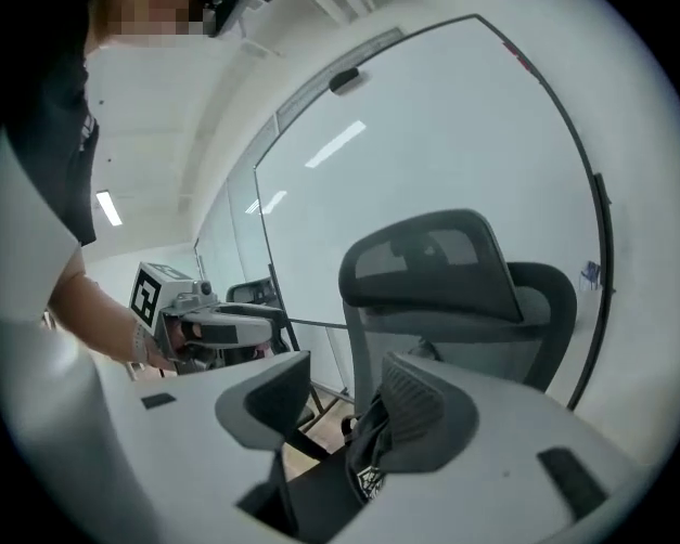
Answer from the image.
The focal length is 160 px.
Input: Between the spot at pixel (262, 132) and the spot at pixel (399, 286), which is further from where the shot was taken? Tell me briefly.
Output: The spot at pixel (262, 132) sits farther back.
